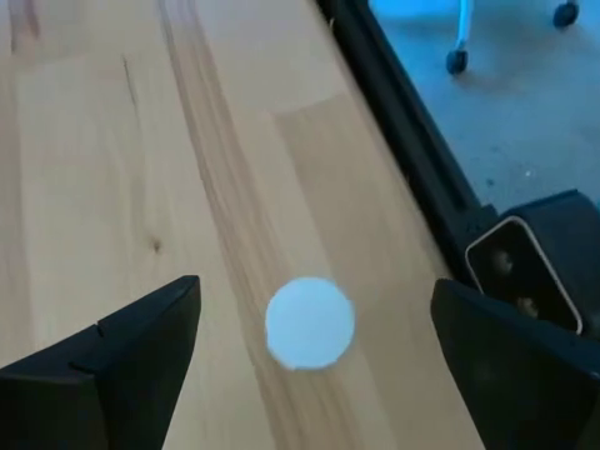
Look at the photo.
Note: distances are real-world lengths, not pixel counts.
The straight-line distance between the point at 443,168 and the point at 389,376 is 4.1 in.
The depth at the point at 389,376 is 6.8 in.
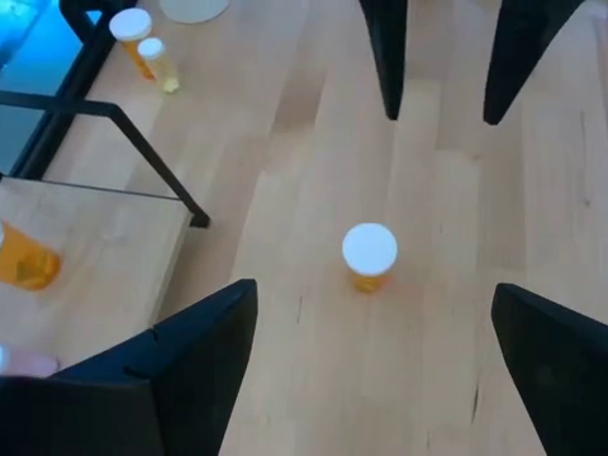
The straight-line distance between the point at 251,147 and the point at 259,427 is 11.4 in.
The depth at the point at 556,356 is 2.9 in.
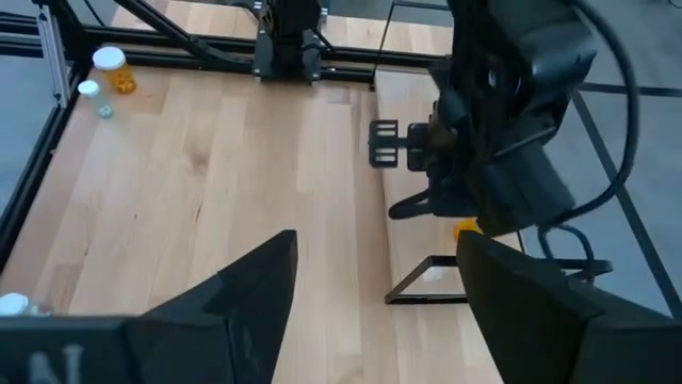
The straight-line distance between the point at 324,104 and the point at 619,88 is 89.6 in.
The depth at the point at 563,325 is 2.4 in.
